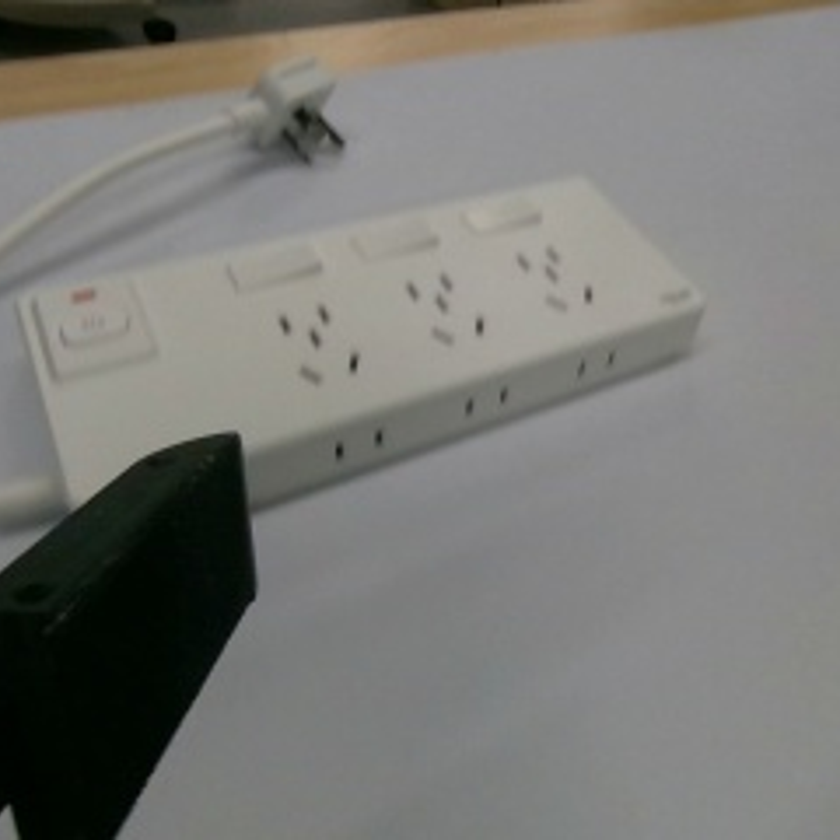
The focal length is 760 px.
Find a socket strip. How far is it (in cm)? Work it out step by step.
Location: (351, 341)
Edges: (49, 420), (686, 283)
Apparent size = √((686 - 49)² + (420 - 283)²) = 652 px
Real size ≈ 21.0 cm
Depth = focal length × real size / apparent size = 760 × 21.0 / 652 = 24.5 cm
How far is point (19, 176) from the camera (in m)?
0.31
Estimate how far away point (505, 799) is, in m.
0.18
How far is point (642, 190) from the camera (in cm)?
36.2
